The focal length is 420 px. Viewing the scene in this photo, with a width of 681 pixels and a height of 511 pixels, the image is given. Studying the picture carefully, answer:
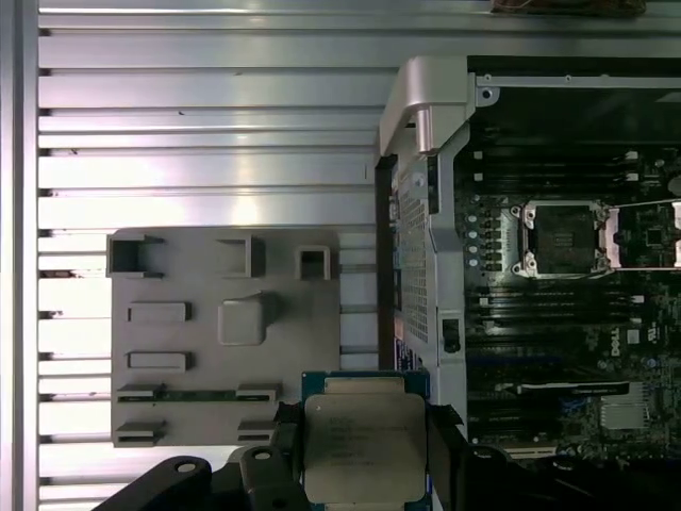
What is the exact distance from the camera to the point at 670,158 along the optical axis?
41.0 cm

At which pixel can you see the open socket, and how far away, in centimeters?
(560, 235), 40.2 centimeters

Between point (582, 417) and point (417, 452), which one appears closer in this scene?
point (417, 452)

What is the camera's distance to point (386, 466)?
0.142 meters

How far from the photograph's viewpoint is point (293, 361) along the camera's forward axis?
1.332 feet

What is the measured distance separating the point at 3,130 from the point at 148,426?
1.046 ft

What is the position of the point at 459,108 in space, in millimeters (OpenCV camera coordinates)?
(72, -92, 253)

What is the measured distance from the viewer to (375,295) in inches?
16.38

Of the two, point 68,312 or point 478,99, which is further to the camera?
point 68,312

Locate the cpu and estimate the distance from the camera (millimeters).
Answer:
[365, 446], 142 millimeters

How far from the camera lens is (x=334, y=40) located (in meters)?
0.421

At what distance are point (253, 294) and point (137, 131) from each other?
0.198 metres

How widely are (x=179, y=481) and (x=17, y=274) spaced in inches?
16.51

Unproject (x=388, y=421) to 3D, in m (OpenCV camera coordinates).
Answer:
(0.017, 0.055, 0.143)

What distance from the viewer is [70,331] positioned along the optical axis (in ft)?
1.329

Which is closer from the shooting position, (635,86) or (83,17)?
(635,86)

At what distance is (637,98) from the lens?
287 millimetres

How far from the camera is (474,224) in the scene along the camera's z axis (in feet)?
1.317

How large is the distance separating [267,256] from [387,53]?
0.775 feet
